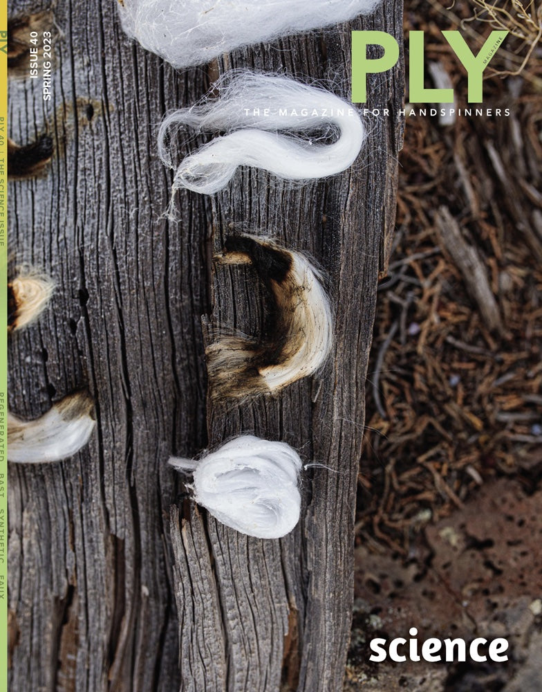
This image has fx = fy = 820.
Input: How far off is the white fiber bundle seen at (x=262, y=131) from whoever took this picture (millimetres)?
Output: 482
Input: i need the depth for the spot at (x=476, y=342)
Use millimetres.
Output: 627
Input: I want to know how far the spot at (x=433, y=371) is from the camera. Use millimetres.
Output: 621
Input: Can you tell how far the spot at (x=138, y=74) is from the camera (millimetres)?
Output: 499
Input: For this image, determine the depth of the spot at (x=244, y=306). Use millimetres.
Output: 493
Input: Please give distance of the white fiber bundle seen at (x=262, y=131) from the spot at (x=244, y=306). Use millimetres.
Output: 103
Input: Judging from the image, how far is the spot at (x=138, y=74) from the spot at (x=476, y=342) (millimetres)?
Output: 315
